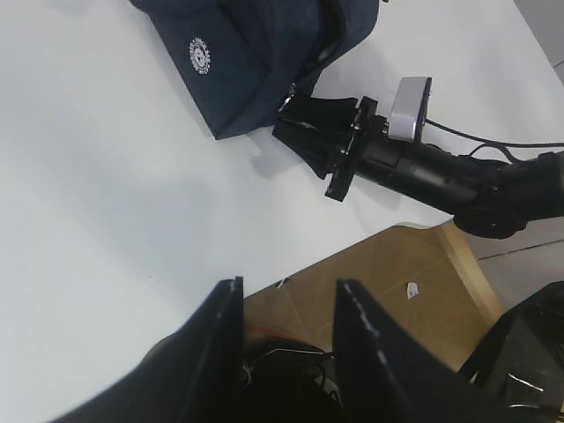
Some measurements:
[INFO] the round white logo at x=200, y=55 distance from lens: 41.4 cm
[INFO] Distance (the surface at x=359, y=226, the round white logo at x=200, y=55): 26.6 cm
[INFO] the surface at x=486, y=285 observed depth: 148.7 cm
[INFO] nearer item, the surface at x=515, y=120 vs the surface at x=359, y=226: The surface at x=359, y=226
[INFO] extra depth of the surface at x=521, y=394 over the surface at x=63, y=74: 11.3 cm
